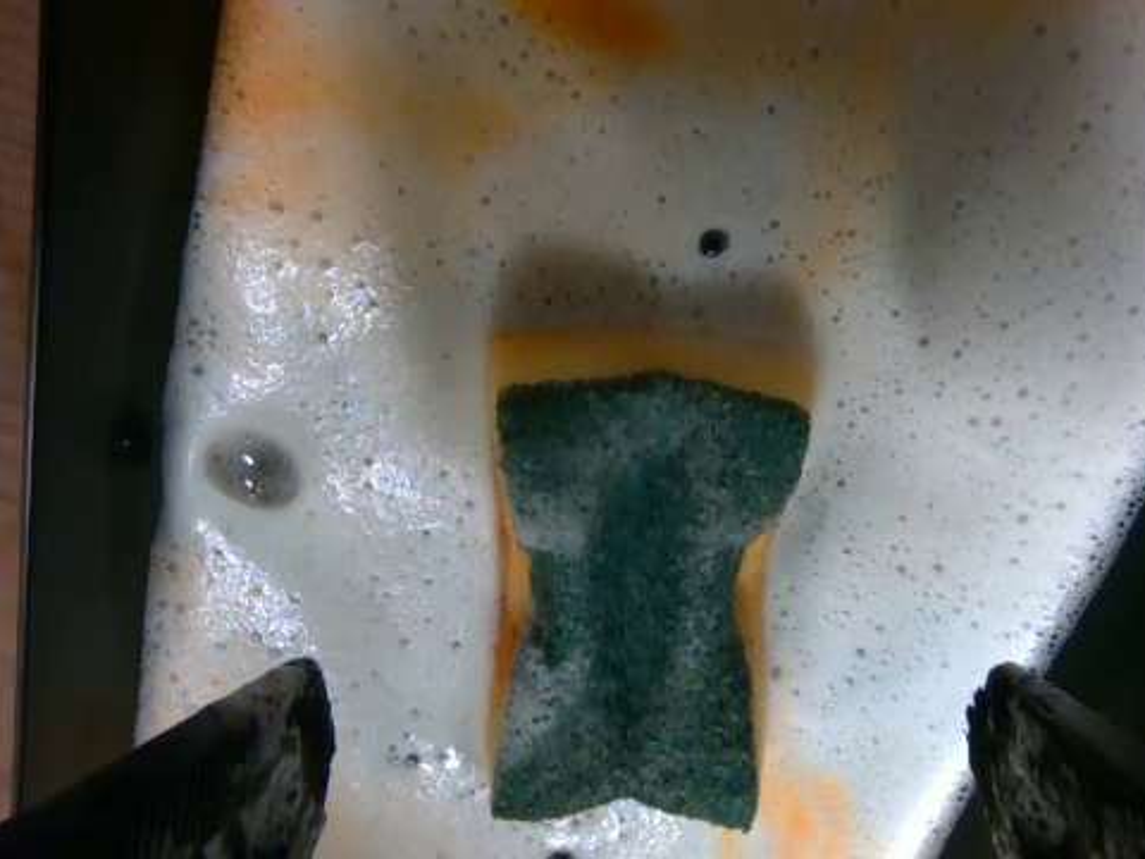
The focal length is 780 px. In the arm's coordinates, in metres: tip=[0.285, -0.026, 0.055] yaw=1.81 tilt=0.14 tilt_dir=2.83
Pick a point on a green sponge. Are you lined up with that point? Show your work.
Green sponge: at (642, 573)
Going straight down, the gripper lands at: (631, 558)
Error right in the image: about 0.002 m
Error up in the image: about -0.003 m
Image right, in the arm's axes = (cos(yaw), sin(yaw)) = (cos(1.81), sin(1.81)) = (-0.237, 0.972)
Image up, in the arm's axes = (-sin(yaw), cos(yaw)) = (-0.972, -0.237)
Move = error right * image right + error up * image up = 0.002 * (-0.237, 0.972) + (-0.003) * (-0.972, -0.237) = (0.002, 0.003) m
Goal = tip + move = (0.285, -0.026) + (0.002, 0.003) = (0.287, -0.023) m
Length of the move = sqrt(0.002^2 + 0.003^2) = 0.004 m
Lined up (within 0.02 m)? 0.004 < 0.02, so yes
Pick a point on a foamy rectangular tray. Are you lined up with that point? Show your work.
Foamy rectangular tray: at (94, 385)
Going straight down, the gripper lands at: (631, 558)
Error right in the image: about -0.097 m
Error up in the image: about 0.024 m
Image right, in the arm's axes = (cos(yaw), sin(yaw)) = (cos(1.81), sin(1.81)) = (-0.237, 0.972)
Image up, in the arm's axes = (-sin(yaw), cos(yaw)) = (-0.972, -0.237)
Move = error right * image right + error up * image up = -0.097 * (-0.237, 0.972) + 0.024 * (-0.972, -0.237) = (0.000, -0.100) m
Goal = tip + move = (0.285, -0.026) + (0.000, -0.100) = (0.285, -0.126) m
Length of the move = sqrt(0.000^2 + (-0.100)^2) = 0.100 m
Lined up (within 0.02 m)? 0.100 >= 0.02, so no
